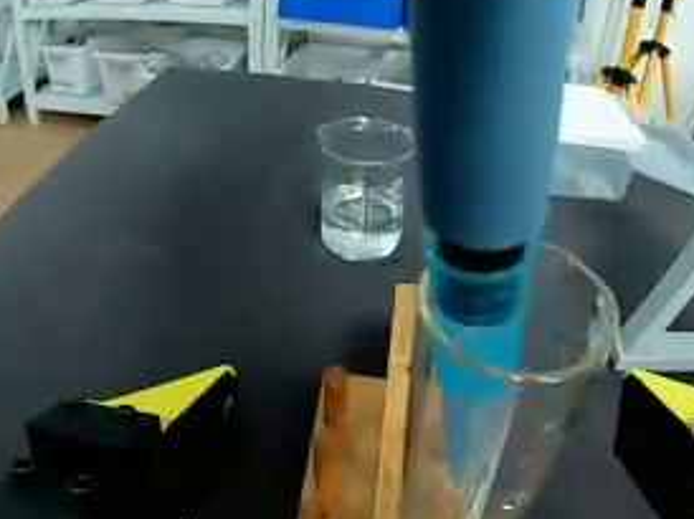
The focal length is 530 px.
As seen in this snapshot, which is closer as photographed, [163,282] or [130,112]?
[163,282]

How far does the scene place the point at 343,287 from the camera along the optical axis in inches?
14.08

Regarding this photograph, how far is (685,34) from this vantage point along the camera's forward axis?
1877 mm

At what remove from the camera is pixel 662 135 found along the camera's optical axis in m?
0.514

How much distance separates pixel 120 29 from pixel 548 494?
2413mm

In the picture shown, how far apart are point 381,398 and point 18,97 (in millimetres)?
2814

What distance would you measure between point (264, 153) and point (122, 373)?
265mm

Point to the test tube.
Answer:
(566,381)

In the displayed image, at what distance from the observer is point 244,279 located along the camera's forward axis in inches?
14.10

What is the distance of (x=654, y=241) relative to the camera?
0.402 m

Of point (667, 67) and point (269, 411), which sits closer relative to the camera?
point (269, 411)

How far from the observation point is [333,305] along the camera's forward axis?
0.343 m

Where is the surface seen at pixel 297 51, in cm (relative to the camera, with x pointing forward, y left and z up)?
(200.4, 21.4, 81.2)

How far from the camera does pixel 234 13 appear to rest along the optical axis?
1696 millimetres

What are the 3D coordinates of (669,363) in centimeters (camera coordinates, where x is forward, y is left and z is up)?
(29.1, -20.1, -7.3)

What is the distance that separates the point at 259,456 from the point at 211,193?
0.244 m

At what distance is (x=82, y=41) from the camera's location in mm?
2094
